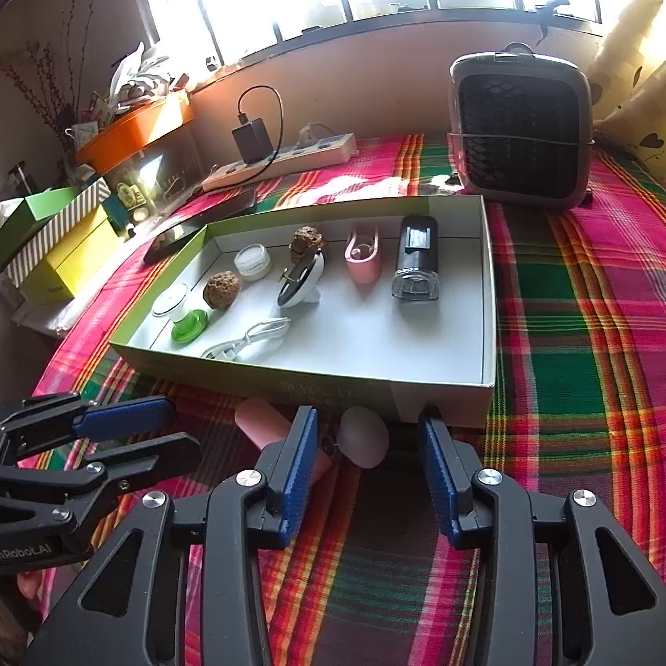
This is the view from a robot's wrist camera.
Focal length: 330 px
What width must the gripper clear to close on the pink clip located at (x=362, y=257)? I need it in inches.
0.9 in
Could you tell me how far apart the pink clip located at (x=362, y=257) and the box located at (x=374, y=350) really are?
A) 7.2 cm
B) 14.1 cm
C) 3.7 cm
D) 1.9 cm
A
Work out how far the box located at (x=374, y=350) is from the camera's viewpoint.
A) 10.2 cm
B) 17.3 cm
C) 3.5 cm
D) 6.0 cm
B
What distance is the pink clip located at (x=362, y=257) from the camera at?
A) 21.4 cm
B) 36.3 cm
A
